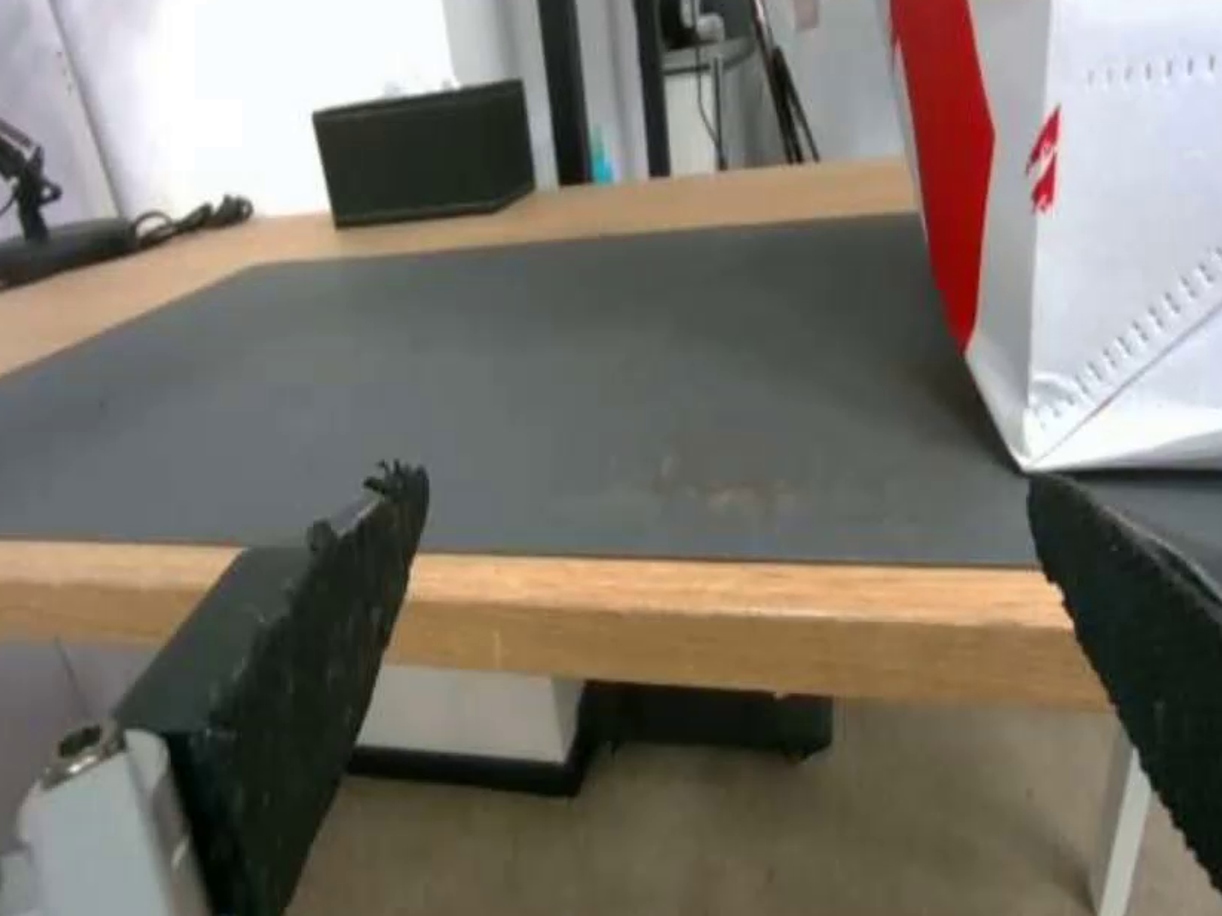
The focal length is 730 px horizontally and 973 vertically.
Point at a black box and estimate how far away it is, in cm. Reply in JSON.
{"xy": [449, 152], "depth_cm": 77.0}
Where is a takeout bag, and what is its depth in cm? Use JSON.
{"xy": [1147, 132], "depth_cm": 21.9}
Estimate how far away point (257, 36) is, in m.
0.896
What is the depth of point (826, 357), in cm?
36.6
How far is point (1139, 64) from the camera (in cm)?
21.4
